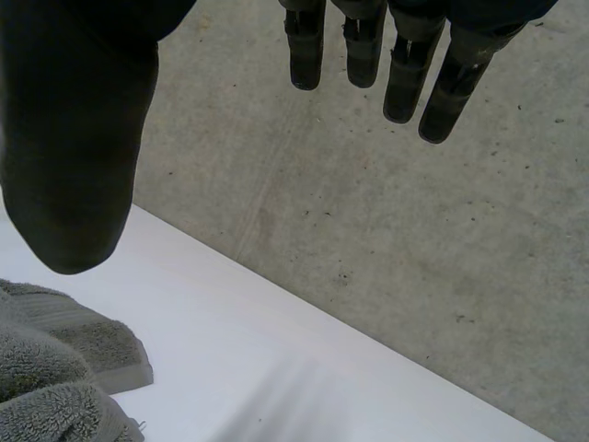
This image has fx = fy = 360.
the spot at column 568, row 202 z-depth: 53.0 cm
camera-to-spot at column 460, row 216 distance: 58.4 cm
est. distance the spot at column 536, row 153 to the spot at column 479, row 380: 37.4 cm
